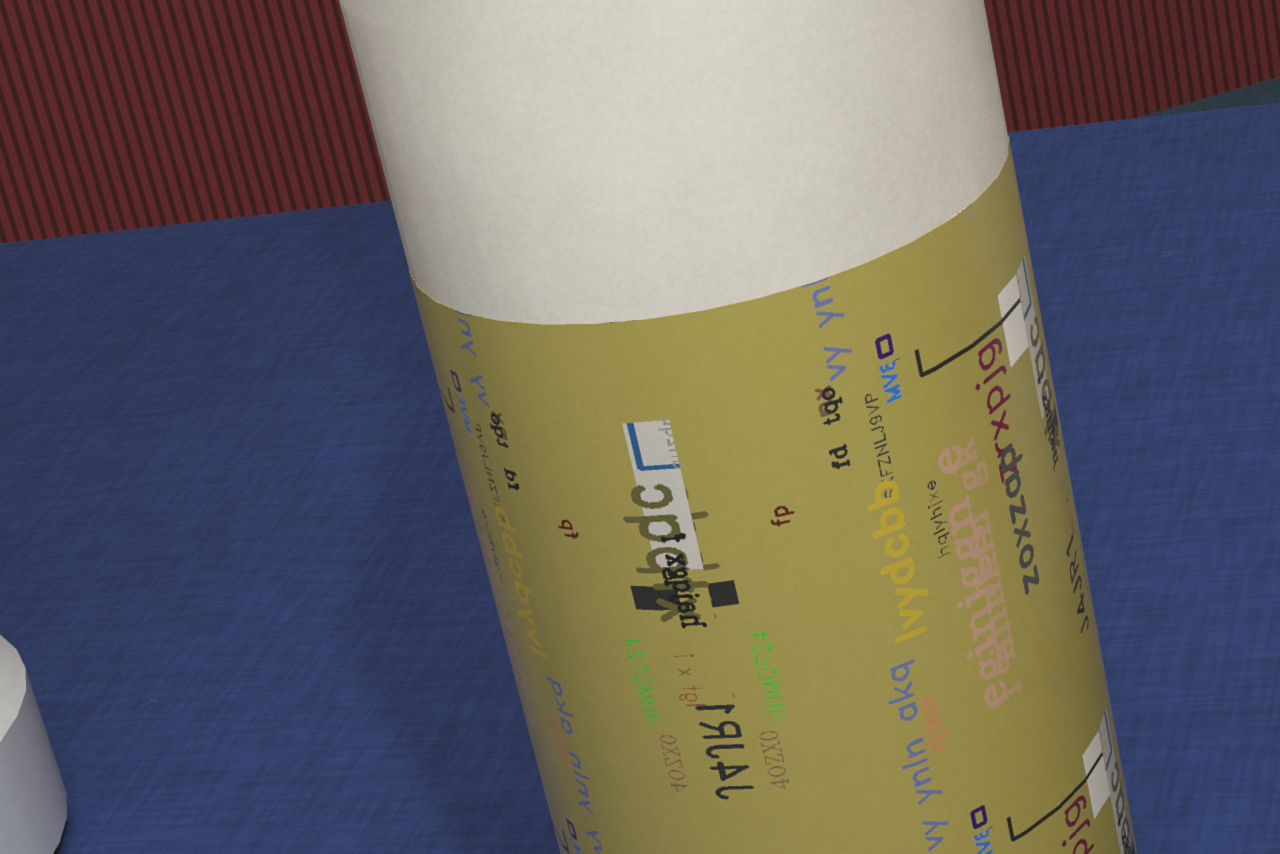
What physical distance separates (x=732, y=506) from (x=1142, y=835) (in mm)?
176

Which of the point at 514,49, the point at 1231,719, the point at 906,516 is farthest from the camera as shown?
the point at 1231,719

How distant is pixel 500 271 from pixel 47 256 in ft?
1.859

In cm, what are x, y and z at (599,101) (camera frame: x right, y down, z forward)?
(-0.4, -3.6, 36.7)

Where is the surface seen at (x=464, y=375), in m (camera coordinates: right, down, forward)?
(-0.021, -0.006, 0.399)

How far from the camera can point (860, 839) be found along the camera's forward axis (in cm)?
40.5

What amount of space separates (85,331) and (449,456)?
16.6 centimetres

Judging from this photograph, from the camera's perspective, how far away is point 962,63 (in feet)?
1.267

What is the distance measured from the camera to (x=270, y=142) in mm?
3129

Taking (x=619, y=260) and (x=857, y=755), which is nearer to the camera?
(x=619, y=260)

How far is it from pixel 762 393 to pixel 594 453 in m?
0.022

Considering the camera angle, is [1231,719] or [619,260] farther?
[1231,719]

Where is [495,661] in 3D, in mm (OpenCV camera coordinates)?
(-28, 46, 643)

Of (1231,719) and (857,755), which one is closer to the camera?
(857,755)

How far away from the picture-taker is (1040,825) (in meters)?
0.415

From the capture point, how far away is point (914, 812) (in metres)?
0.405

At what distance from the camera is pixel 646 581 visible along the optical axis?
1.292 ft

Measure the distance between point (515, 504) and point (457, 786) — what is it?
207 millimetres

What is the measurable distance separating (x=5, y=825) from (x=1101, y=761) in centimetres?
23.6

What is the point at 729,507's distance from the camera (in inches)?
15.23

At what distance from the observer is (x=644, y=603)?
396 mm

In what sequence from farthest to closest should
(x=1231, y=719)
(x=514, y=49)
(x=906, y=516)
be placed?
(x=1231, y=719) → (x=906, y=516) → (x=514, y=49)

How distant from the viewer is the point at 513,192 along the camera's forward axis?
0.377m
